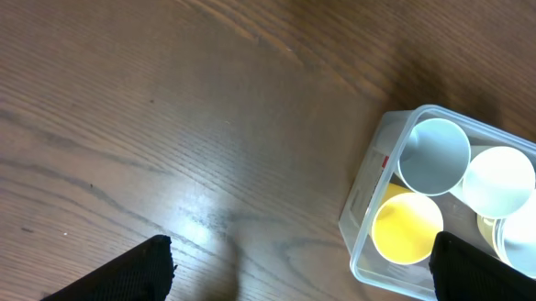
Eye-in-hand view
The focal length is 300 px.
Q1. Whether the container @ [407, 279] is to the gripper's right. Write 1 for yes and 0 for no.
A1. 1

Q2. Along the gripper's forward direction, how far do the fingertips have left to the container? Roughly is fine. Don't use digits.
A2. Sixteen centimetres

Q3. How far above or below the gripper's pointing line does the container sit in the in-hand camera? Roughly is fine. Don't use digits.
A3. Down: twenty-one centimetres

